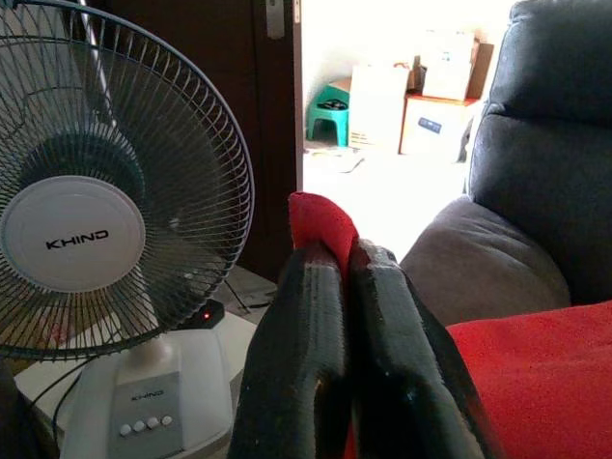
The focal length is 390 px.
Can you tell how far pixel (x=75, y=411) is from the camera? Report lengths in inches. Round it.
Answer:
24 in
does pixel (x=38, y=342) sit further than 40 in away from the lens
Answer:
no
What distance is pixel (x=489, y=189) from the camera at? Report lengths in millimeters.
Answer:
772 mm
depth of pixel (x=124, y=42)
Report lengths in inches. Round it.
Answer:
14 in
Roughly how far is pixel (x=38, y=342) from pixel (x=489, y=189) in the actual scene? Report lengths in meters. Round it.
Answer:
0.76 m
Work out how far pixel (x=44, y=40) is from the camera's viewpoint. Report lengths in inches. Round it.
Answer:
13 in
